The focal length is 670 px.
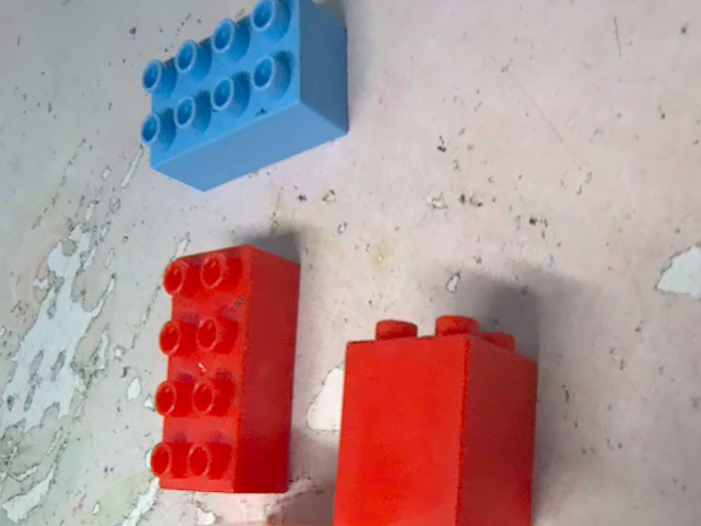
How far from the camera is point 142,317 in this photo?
0.261 meters

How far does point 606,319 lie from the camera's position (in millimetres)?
145

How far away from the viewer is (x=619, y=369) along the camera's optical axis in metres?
0.139

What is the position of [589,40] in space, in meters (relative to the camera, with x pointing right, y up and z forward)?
(0.058, 0.049, 0.166)

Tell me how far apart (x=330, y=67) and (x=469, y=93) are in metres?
0.046

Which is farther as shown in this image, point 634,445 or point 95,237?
point 95,237

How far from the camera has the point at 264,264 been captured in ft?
0.670

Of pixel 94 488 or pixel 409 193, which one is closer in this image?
pixel 409 193

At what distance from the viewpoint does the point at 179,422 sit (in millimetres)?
205

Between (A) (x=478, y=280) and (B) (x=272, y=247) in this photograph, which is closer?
(A) (x=478, y=280)

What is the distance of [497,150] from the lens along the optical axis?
0.176 meters

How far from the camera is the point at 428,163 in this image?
190mm

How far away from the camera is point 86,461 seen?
26.5cm

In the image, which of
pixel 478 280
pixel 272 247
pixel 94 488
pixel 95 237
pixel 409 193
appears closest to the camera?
pixel 478 280

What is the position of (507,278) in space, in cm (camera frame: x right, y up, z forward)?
(3.9, -0.3, 16.5)

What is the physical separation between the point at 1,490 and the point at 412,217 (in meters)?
0.214

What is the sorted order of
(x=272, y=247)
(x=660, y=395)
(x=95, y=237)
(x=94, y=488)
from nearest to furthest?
(x=660, y=395), (x=272, y=247), (x=94, y=488), (x=95, y=237)

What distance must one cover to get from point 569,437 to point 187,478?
11.0cm

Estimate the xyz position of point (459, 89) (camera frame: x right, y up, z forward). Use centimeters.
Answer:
(3.1, 4.2, 18.9)

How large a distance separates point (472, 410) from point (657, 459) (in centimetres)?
4.2

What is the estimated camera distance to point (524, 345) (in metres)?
0.157

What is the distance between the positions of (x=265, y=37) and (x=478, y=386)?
120 mm

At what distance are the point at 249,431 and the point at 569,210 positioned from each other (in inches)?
4.02
